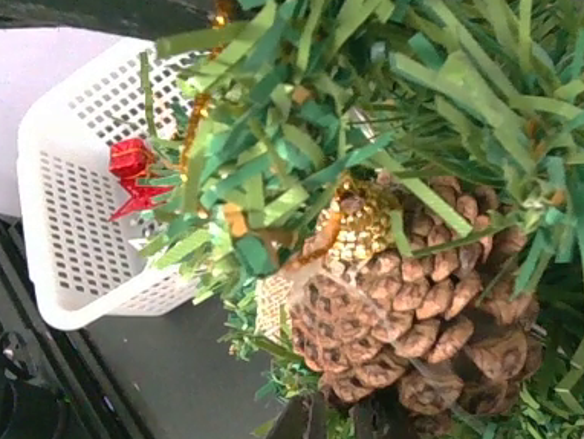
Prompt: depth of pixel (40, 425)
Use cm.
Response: roughly 50.3 cm

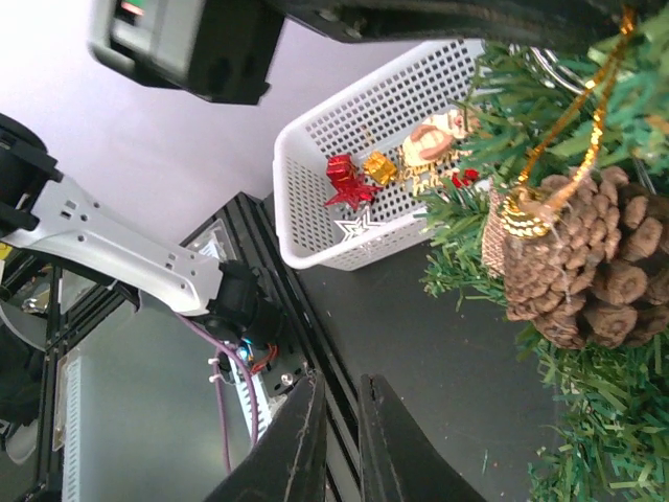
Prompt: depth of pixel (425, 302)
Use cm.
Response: roughly 49.1 cm

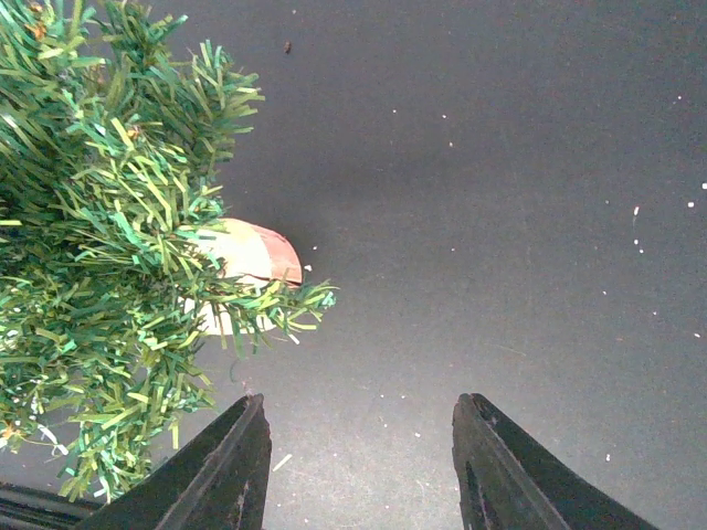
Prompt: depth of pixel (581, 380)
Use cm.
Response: roughly 29.0 cm

